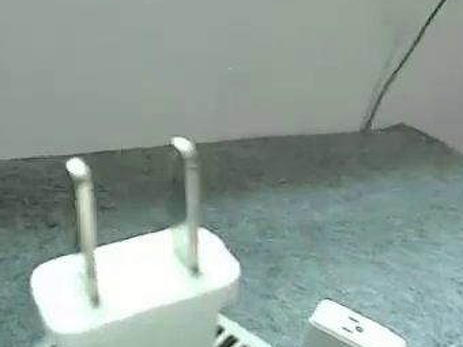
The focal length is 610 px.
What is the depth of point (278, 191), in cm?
56.8
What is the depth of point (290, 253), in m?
0.462
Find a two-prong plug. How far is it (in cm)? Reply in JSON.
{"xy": [128, 308], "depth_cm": 7.7}
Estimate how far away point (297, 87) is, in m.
0.622
